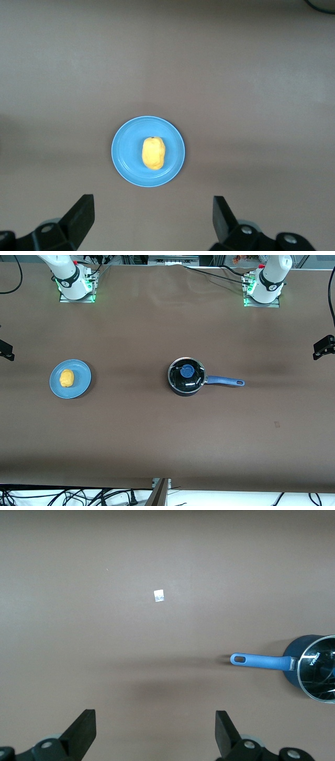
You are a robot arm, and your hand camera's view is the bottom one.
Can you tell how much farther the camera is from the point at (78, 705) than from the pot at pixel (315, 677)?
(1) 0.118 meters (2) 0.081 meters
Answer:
(2)
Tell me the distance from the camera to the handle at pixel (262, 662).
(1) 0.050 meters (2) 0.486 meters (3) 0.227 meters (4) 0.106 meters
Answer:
(2)
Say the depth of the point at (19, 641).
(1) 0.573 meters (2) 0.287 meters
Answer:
(1)
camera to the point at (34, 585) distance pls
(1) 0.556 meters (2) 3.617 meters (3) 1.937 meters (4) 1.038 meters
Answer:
(1)
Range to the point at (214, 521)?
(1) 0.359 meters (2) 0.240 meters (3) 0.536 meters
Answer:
(3)
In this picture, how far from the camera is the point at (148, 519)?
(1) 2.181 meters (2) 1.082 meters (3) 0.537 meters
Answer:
(3)
